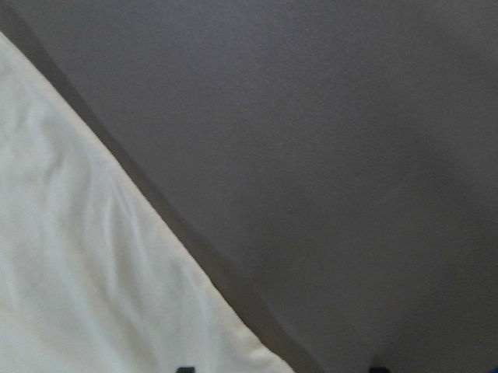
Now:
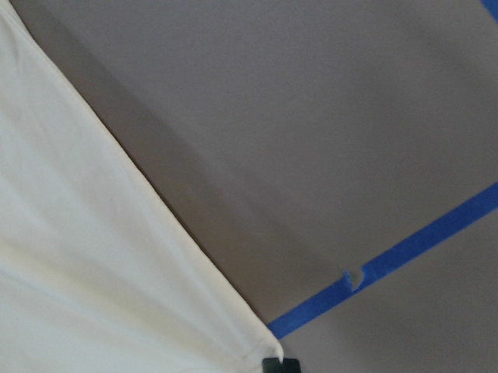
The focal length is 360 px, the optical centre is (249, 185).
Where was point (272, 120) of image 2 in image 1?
[330, 199]
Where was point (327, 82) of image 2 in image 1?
[401, 154]
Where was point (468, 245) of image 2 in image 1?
out of view
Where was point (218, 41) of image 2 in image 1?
[261, 101]
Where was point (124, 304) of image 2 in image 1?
out of view
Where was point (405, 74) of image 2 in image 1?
out of view
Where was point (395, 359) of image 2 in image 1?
out of view
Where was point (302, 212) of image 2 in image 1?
[369, 317]
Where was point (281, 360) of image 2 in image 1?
out of view
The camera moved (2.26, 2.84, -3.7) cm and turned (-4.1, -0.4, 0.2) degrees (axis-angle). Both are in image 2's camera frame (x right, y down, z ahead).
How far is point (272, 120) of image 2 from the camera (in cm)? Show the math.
Same point in image 1: (330, 199)
Lens distortion: small
Corrected for the turn = (330, 199) rotated by (4.1, 0.4, -0.2) degrees = (333, 173)
Disparity in x = 333 − 272 = 61 px
Pixels from centre = 333 − 249 = 84 px
Depth = (focal length × move right − pixels from centre × move ahead) / disparity = (360 × 2.26 − 84 × (-3.7)) / 61 = (813.6 − (-310.8)) / 61 = 1124.4 / 61 = 18.4 cm
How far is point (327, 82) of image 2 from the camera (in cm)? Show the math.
Same point in image 1: (401, 154)
Lens distortion: small
Corrected for the turn = (401, 154) rotated by (4.1, 0.4, -0.2) degrees = (405, 127)
Disparity in x = 405 − 327 = 78 px
Pixels from centre = 405 − 249 = 156 px
Depth = (focal length × move right − pixels from centre × move ahead) / disparity = (360 × 2.26 − 156 × (-3.7)) / 78 = (813.6 − (-577.2)) / 78 = 1390.8 / 78 = 17.8 cm
